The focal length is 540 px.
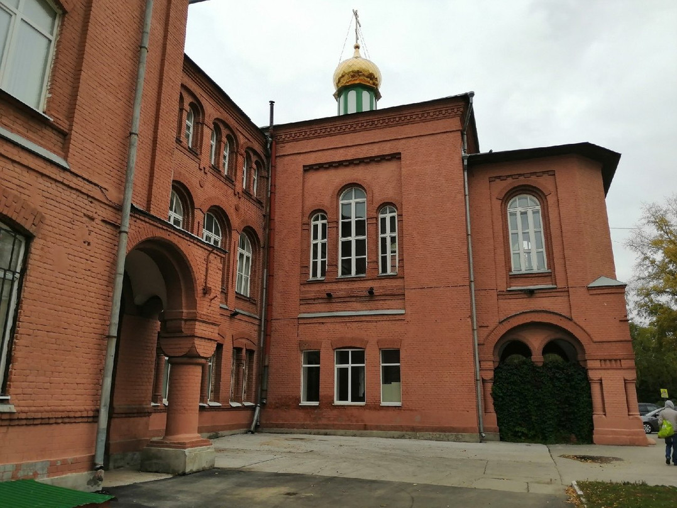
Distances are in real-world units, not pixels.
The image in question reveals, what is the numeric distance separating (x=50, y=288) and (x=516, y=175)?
14193 millimetres

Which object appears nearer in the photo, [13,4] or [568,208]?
[13,4]

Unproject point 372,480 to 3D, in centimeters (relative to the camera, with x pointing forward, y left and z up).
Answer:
(824, -52, -347)

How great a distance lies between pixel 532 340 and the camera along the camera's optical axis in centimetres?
1562

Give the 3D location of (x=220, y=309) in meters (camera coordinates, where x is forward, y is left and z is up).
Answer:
(14.64, 3.21, -1.52)

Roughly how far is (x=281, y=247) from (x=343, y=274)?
224 centimetres

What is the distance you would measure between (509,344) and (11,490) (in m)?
16.0

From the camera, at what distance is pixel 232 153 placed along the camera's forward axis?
1655 centimetres

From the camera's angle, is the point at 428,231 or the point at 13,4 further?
the point at 428,231

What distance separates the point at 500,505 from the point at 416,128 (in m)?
12.8

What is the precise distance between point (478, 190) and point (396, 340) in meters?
5.50

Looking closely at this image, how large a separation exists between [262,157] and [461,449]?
11092 millimetres

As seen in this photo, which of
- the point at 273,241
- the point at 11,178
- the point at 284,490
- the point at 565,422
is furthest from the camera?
the point at 273,241

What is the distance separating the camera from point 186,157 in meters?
13.8

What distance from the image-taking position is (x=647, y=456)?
11925 mm

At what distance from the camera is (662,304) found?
27255 millimetres

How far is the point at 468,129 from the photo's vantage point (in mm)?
18638

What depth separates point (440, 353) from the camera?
50.0 feet

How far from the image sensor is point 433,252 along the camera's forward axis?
1609cm

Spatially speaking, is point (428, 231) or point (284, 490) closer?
point (284, 490)

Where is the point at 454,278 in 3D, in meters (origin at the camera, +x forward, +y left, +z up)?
(15.71, -3.39, -0.73)

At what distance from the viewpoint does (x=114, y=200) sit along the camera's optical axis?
7.67 m

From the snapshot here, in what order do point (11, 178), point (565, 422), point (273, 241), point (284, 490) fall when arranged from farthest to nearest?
point (273, 241) → point (565, 422) → point (284, 490) → point (11, 178)
